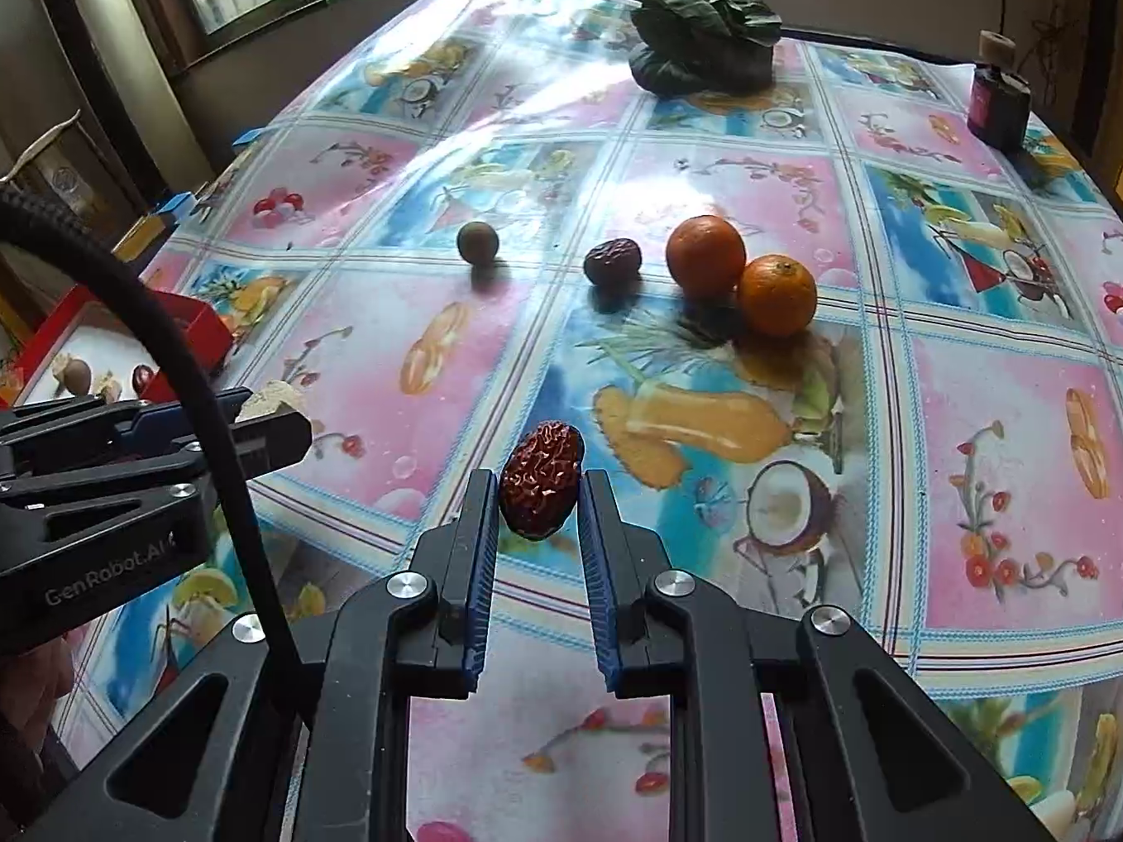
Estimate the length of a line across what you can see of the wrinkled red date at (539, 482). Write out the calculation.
Real span ~ 3.0 cm
Edge pixels: (530, 540), (549, 421)
Apparent span = sqrt((549 - 530)**2 + (540 - 421)**2) = 121 px
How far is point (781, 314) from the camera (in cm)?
17.6
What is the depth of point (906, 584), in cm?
11.6
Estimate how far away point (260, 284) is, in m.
0.30
